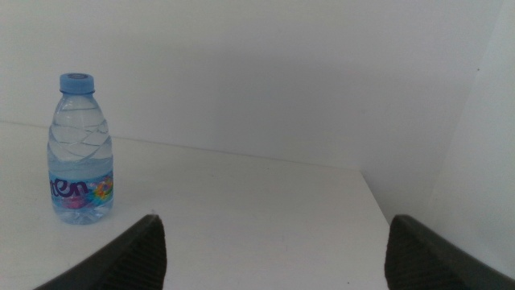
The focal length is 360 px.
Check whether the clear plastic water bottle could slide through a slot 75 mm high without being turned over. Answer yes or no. No.
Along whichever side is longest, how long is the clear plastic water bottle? ~165 mm.
